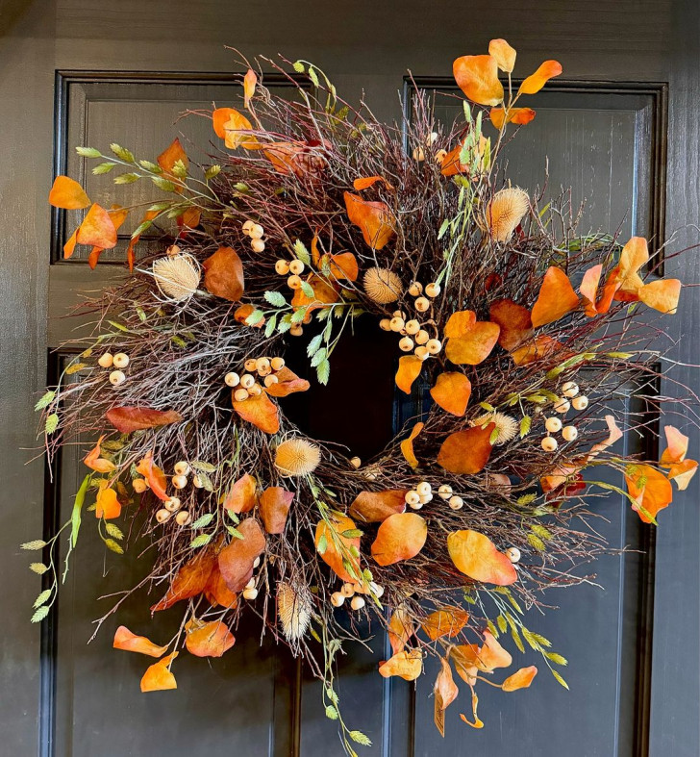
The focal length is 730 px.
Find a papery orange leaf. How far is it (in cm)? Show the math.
Location: (241, 554)
Edge pixels: (229, 588), (255, 519)
Size in pixels = √((255 - 229)² + (588 - 519)²) = 74 px
Physical size ≈ 6.9 cm
Distance from the camera = focal length · physical size / size in pixels = 730 · 6.9 / 74 = 68.1 cm
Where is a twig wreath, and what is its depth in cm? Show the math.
Location: (452, 328)
Edge pixels: (346, 746), (418, 92)
Size in pixels = √((418 - 346)² + (746 - 92)²) = 658 px
Physical size ≈ 66.1 cm
Distance from the camera = focal length · physical size / size in pixels = 730 · 66.1 / 658 = 73.3 cm
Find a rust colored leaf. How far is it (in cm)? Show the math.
Location: (140, 417)
Edge pixels: (107, 418), (182, 417)
Size in pixels = √((182 - 107)² + (418 - 417)²) = 75 px
Physical size ≈ 6.8 cm
Distance from the camera = focal length · physical size / size in pixels = 730 · 6.8 / 75 = 66.2 cm
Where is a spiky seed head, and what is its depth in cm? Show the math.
Location: (506, 213)
Edge pixels: (492, 239), (518, 187)
Size in pixels = √((518 - 492)² + (239 - 187)²) = 58 px
Physical size ≈ 5.5 cm
Distance from the camera = focal length · physical size / size in pixels = 730 · 5.5 / 58 = 69.2 cm
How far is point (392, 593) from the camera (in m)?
0.751
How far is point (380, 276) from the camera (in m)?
0.707
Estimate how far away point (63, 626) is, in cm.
90.0
